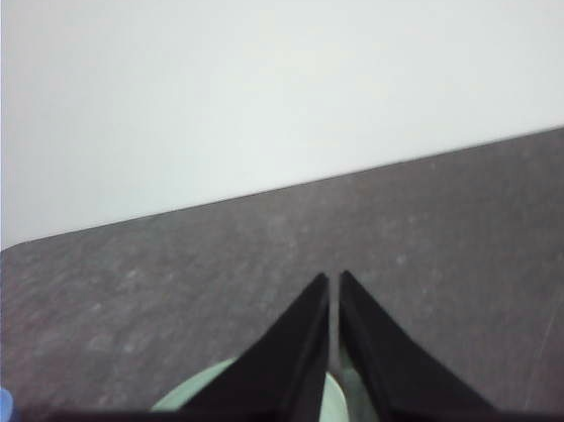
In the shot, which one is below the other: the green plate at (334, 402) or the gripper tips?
The green plate at (334, 402).

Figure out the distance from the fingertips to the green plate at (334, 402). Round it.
28 cm.

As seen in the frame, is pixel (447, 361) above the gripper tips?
No.

